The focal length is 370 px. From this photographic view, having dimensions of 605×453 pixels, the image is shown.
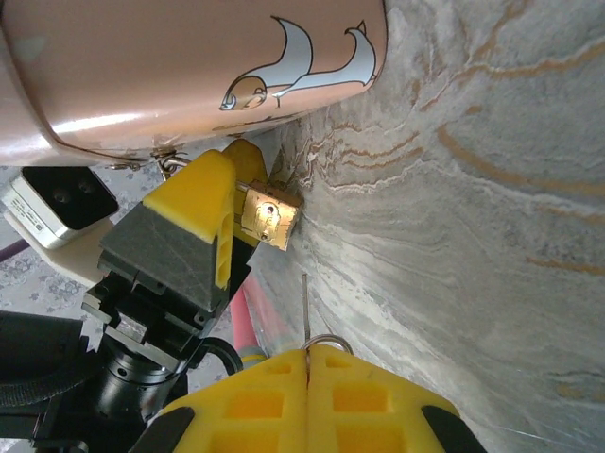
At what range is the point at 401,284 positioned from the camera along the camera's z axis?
0.104 meters

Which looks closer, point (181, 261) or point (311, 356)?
point (311, 356)

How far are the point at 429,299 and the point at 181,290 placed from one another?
85 mm

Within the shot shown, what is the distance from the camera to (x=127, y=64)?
0.222 feet

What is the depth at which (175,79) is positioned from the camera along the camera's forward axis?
2.81 inches

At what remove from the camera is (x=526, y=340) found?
2.57 inches

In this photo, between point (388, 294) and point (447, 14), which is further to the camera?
point (388, 294)

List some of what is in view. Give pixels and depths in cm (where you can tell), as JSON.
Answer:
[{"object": "key", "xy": [304, 306]}, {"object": "brass padlock", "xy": [267, 215], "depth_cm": 17.9}, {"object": "pink tin", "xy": [189, 66], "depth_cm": 7.1}]

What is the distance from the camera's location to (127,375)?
0.540 feet

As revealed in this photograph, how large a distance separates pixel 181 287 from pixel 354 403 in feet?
0.268

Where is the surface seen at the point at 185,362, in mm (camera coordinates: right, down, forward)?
(-51, 59, 157)

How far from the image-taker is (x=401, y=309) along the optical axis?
10.7 cm

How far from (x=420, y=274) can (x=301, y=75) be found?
56mm

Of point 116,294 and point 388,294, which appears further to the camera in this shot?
point 116,294

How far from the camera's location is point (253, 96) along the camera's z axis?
7.9 centimetres

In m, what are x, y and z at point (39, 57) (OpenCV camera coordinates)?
(-0.047, -0.030, 0.064)

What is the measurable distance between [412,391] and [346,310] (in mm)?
85

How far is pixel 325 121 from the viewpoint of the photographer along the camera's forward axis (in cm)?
12.6
